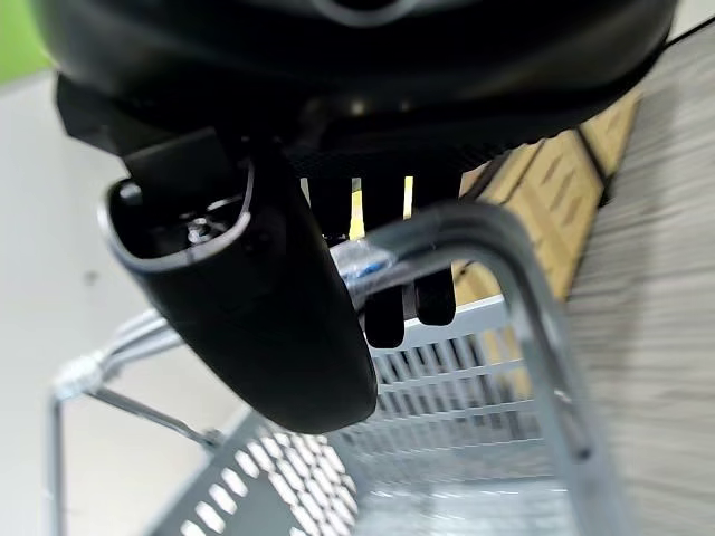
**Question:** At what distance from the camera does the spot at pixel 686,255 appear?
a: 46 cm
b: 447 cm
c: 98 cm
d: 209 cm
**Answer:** c

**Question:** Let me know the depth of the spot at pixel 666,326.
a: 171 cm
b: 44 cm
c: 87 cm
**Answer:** c

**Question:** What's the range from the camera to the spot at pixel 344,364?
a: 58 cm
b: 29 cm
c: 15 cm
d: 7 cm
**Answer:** d

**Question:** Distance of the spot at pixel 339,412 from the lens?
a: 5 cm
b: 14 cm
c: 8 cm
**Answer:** c

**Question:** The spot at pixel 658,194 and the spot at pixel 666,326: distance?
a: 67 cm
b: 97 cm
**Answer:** a

